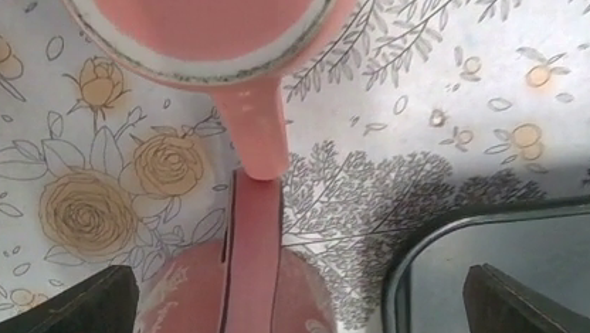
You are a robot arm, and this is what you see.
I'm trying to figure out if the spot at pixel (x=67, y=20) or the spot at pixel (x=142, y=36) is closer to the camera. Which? spot at pixel (x=142, y=36)
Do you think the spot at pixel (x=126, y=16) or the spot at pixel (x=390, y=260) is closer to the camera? spot at pixel (x=126, y=16)
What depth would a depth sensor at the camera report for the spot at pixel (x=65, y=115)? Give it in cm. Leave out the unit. 23.4
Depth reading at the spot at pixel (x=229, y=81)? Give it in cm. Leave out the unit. 12.4
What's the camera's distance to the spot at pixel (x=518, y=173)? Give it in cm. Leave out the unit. 24.6
